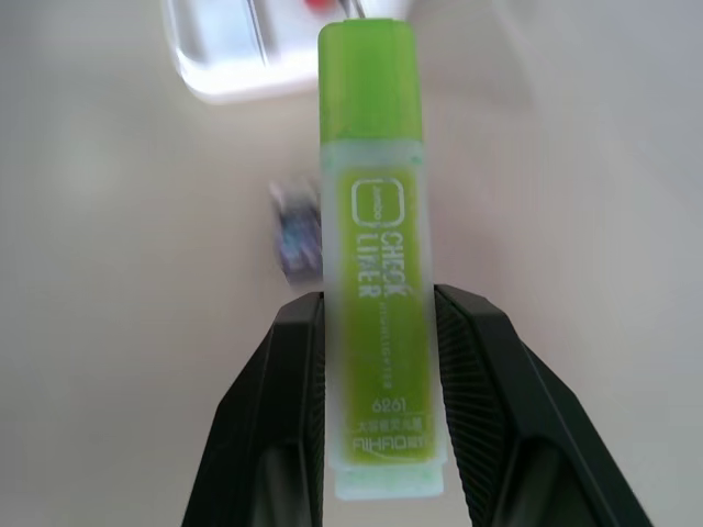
Determine whether pixel (324, 300) or pixel (296, 397) is closer to the camera.
pixel (296, 397)
which is nearer, pixel (220, 38) or the green highlighter located at (376, 251)
green highlighter located at (376, 251)
Could you estimate how far pixel (289, 372) is from the camera, in centimetres?
6.6
What depth does the camera see pixel (259, 416) at, in centimetres?
6.0
So how far is pixel (324, 300) from the green highlighter located at (376, 251), in centimetres?
1.5
I want to know how far pixel (431, 326) is from the camera. Give it in centimetres.
8.9
